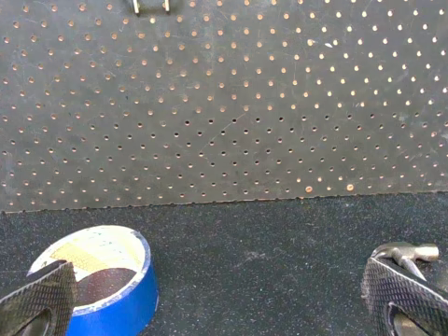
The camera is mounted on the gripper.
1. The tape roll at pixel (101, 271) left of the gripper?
yes
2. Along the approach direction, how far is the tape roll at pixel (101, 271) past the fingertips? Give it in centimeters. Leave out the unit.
13.6
